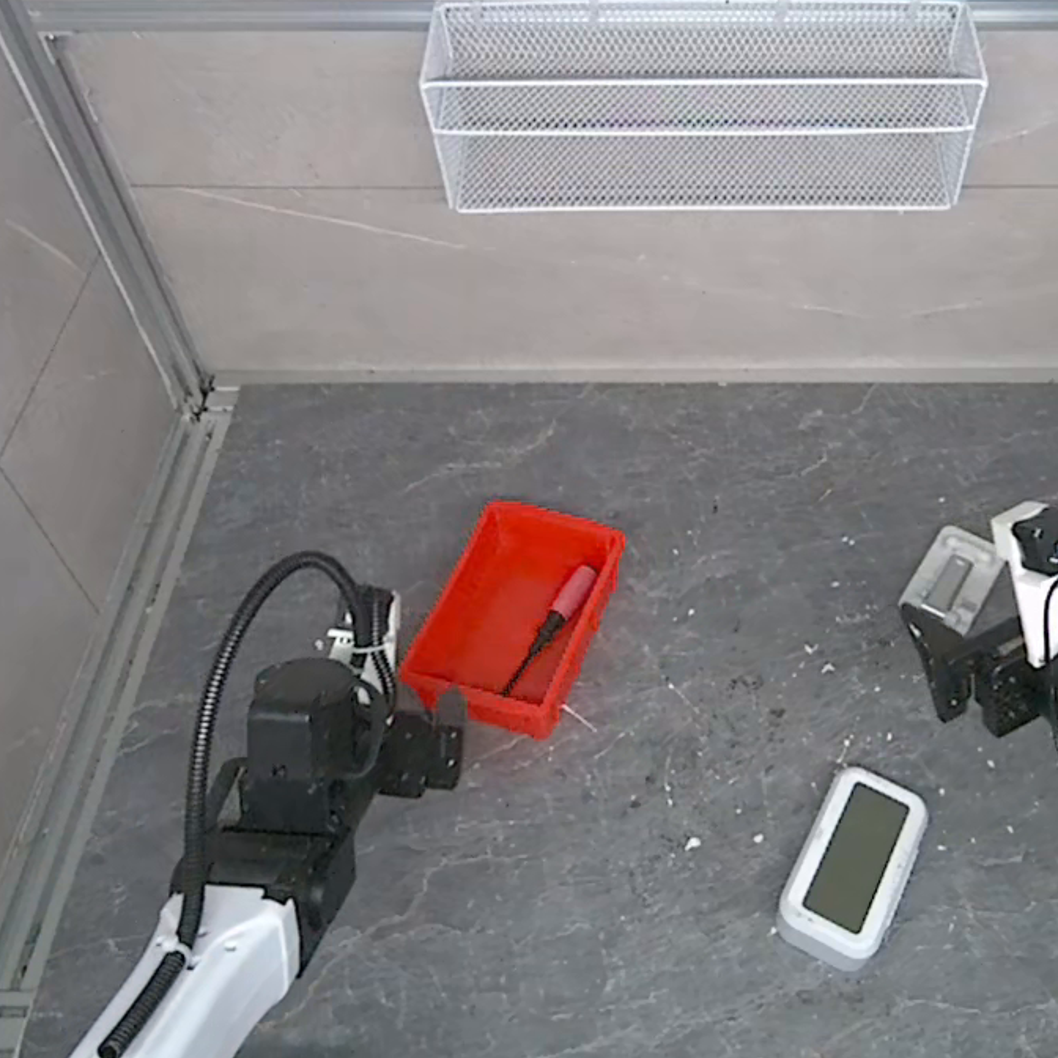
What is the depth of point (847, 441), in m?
1.19
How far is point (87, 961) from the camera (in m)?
0.85
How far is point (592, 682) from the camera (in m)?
1.01
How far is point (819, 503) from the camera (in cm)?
113.3
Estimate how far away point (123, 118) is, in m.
1.03
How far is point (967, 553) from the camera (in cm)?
107.3
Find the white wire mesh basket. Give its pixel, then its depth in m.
(517, 125), 0.959 m
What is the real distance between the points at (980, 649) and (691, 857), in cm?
33.9
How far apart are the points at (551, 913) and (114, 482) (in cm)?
63.3
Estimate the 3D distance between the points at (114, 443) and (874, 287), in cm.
78.6
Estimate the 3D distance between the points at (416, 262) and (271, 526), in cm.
29.7
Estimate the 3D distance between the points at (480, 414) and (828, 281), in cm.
38.9
